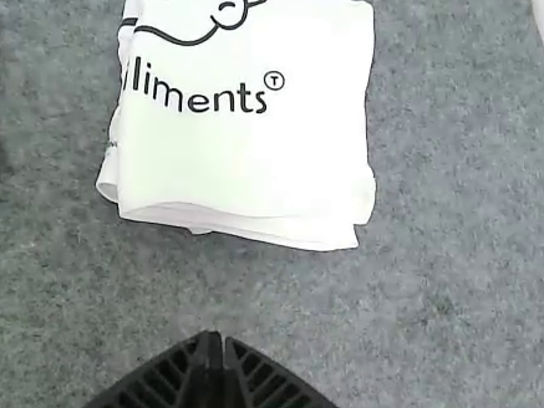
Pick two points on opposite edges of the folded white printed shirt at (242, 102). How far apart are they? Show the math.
Real size ≈ 14.1 cm
Opposite edges: (121, 85), (366, 120)
Apparent size = √((366 − 121)² + (120 − 85)²) = 247 px
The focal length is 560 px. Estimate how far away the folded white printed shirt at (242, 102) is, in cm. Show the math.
Distance = focal length × real size / apparent size = 560 × 14.1 / 247 = 32.0 cm
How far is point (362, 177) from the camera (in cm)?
31.7
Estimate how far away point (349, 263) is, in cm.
34.2
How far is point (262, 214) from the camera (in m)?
0.290
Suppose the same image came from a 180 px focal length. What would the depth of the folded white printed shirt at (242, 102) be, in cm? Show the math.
Distance = focal length × real size / apparent size = 180 × 14.1 / 247 = 10.3 cm
